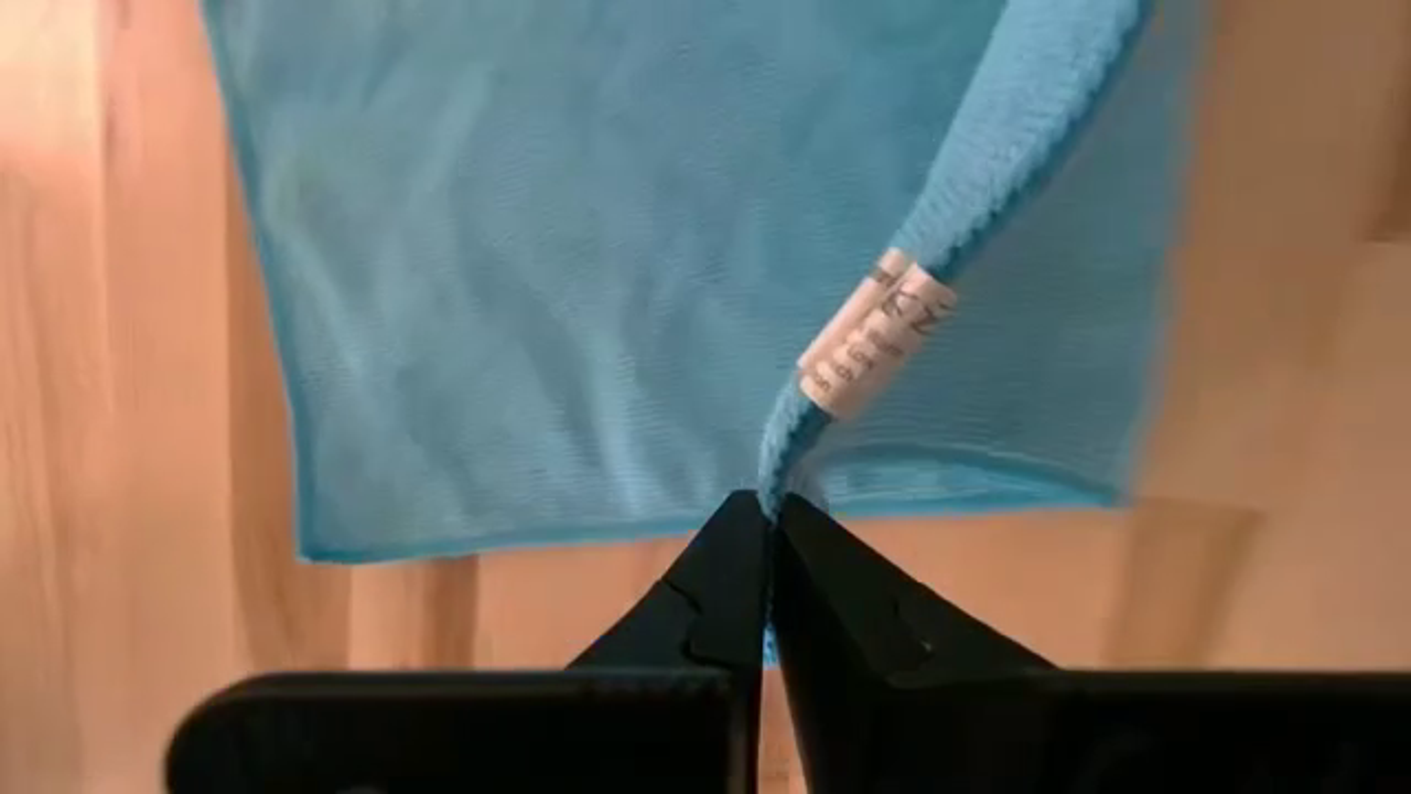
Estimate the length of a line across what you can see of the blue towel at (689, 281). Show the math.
Real size ≈ 25.2 cm
Edge pixels: (265, 281), (1160, 281)
Size in the image = 1160 - 265 = 895 px
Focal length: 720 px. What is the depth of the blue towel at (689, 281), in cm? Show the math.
Depth = focal length * real size / size in the image = 720 * 25.2 / 895 = 20.3 cm
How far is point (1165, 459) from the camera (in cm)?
18.2
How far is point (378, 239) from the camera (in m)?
0.210
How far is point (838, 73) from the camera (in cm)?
18.1
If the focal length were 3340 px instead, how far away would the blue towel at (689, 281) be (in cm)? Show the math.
Depth = focal length * real size / size in the image = 3340 * 25.2 / 895 = 94.0 cm
